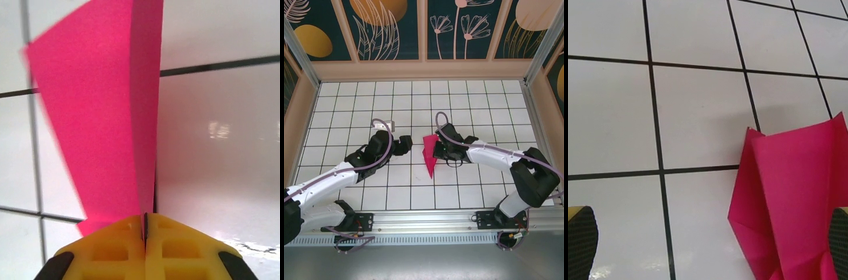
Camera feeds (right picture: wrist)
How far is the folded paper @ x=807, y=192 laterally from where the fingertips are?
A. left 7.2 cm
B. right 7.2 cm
B

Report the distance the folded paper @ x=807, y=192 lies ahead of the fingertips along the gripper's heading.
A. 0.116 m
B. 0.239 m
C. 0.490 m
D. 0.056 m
A

